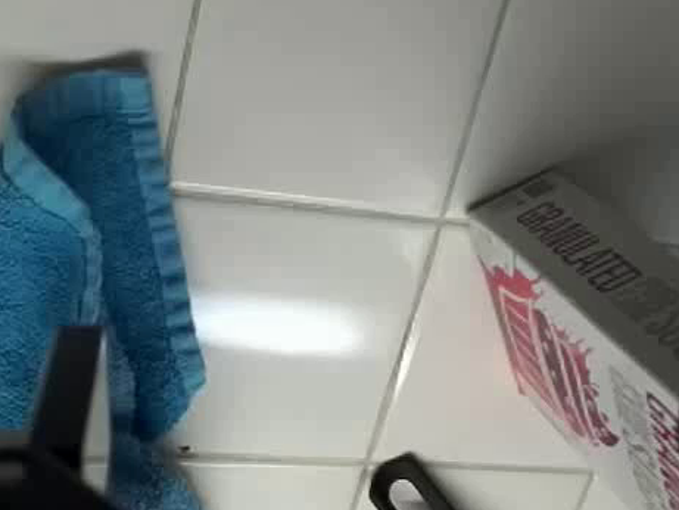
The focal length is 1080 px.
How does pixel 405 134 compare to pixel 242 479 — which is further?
pixel 242 479

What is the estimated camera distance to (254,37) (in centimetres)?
36.2

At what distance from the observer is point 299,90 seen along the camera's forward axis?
0.38 m

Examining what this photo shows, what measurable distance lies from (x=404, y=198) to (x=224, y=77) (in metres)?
0.09

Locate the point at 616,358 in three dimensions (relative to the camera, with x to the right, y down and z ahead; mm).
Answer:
(81, 31, 336)

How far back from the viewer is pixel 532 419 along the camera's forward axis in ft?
1.56

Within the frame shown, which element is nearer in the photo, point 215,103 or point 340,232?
point 215,103

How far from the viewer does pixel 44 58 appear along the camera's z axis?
34.2 centimetres

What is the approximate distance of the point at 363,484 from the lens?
1.515 feet

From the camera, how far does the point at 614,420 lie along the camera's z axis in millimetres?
361

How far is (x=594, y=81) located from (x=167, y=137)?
0.523ft

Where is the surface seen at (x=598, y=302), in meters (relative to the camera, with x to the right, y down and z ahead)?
(0.078, 0.015, 0.348)

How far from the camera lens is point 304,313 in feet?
1.36

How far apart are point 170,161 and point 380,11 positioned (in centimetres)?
8.9

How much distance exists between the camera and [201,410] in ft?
1.38

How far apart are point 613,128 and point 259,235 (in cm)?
14.0

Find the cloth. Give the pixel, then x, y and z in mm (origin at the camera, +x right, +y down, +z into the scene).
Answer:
(27,302), at (-105, 16, 354)
